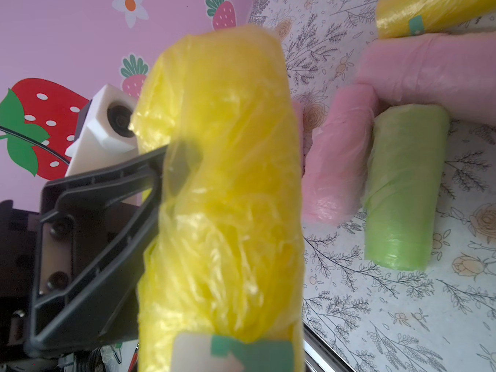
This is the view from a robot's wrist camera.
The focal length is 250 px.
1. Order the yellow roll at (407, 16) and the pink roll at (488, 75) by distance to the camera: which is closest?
the pink roll
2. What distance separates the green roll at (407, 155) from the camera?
0.216 m
